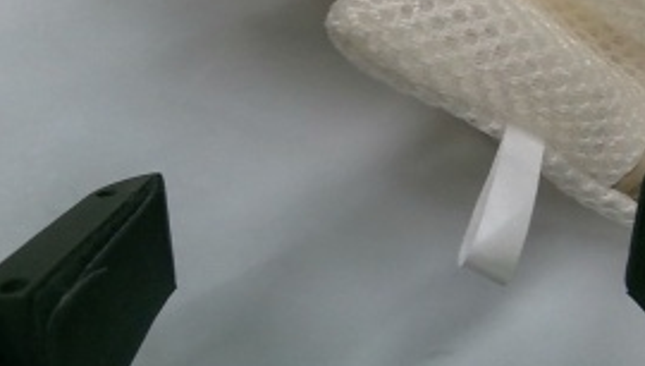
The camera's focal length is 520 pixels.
Tell me the distance from the viewpoint to point [161, 118]. (Unit: millimetres) Leave out the unit. 155
Tell me the distance from the viewpoint to point [471, 338]. (Unit: millimetres) Leave out the unit. 137
Tell me the distance from the viewpoint to point [510, 68]. (Unit: millimetres) Leave out the unit. 109
Tell me the distance from the viewpoint to point [94, 171]. (Unit: millimetres) Leave out the unit. 148
Tell me the distance from the viewpoint to point [457, 271]. (Unit: millimetres) Leave out the unit. 143
